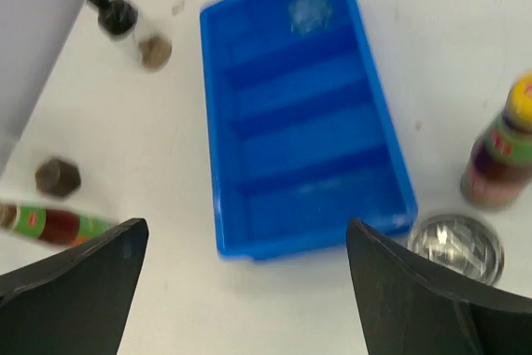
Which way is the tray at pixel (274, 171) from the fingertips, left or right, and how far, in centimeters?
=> Roughly 2.0cm to the right for the tray at pixel (274, 171).
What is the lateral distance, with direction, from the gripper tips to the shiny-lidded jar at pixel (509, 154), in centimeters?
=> Estimate: 18.4cm to the right.
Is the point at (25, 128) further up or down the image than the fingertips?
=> The point at (25, 128) is further up in the image.
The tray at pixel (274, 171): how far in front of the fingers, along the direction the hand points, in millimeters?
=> Around 193mm to go.
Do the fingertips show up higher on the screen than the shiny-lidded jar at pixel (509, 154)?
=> No.
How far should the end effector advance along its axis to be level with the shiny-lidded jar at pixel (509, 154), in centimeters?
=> Approximately 10.2cm.
